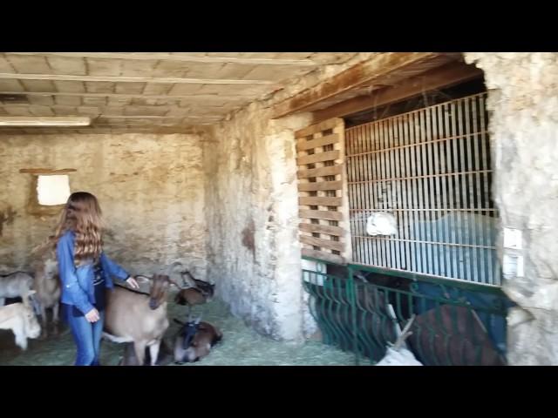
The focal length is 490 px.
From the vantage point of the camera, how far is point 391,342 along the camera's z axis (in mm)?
4301

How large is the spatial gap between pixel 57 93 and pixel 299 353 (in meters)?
3.61

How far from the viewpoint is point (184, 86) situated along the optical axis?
4766mm

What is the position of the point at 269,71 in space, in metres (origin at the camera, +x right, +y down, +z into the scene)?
(-0.08, -1.21, 4.28)

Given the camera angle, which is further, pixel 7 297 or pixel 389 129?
pixel 7 297

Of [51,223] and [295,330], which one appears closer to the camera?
[295,330]

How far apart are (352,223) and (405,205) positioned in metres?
0.74

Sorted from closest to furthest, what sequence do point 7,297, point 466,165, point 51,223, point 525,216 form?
point 525,216
point 466,165
point 7,297
point 51,223

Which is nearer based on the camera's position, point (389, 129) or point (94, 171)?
point (389, 129)

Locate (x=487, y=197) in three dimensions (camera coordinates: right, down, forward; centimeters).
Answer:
(143, -8, 332)

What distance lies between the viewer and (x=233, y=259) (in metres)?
6.89

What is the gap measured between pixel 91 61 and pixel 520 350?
139 inches

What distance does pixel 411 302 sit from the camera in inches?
157

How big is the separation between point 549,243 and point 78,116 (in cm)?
565

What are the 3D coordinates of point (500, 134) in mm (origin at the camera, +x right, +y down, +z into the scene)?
(1252, -421, 2738)

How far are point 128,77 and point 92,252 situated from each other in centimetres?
159

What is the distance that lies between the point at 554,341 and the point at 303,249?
3.13m

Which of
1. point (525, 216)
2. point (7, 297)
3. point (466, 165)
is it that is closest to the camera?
point (525, 216)

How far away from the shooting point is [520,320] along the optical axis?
2721 millimetres

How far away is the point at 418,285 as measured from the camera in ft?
13.9

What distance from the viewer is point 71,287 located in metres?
3.63

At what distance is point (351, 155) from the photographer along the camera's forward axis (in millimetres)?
4648

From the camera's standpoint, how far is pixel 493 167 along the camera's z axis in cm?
286
